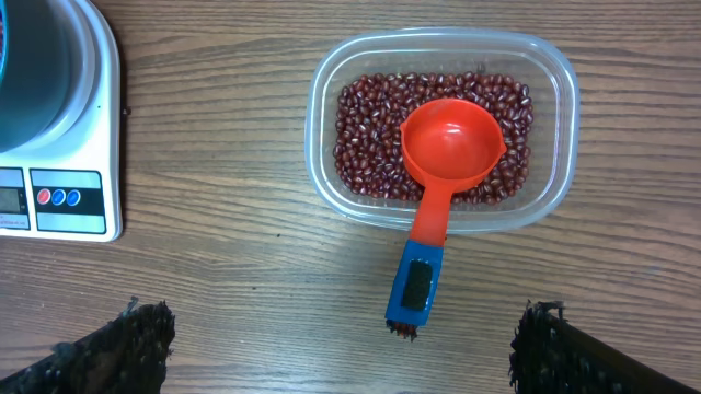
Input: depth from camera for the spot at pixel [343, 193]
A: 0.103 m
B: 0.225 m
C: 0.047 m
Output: B
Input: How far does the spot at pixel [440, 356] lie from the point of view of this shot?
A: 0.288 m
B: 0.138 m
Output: A
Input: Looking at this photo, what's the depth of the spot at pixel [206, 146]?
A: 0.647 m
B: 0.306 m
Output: B
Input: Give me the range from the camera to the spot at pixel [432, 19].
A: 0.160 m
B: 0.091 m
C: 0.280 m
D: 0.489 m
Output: C
